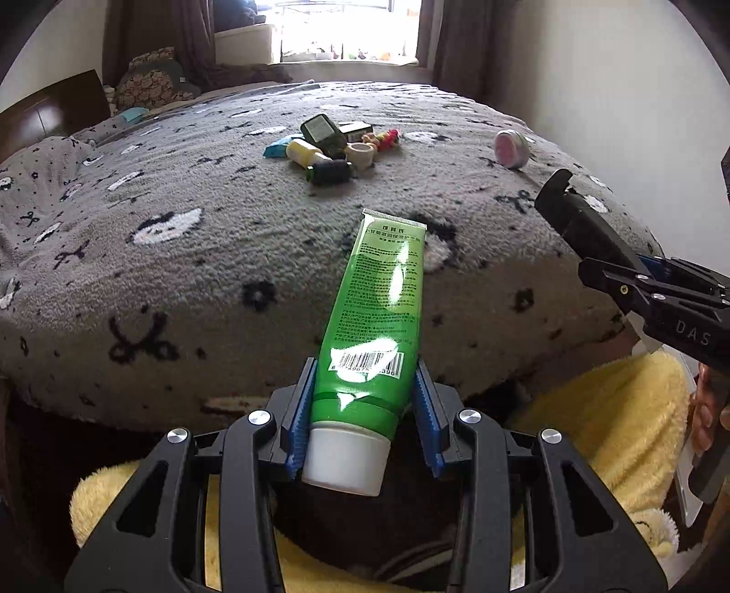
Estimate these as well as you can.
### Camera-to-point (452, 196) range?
0.290 m

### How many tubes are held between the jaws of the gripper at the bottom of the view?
The gripper is holding one tube.

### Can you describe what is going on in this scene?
A gripper is holding a green tube with a white cap in front of a bed with a patterned grey cover. A cluster of small items lies on the bed, and a second black gripper is visible at the right with part of a person's hand. A window with dark curtains is in the background.

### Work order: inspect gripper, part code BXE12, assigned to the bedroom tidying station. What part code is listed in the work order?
The part code listed is BXE12.

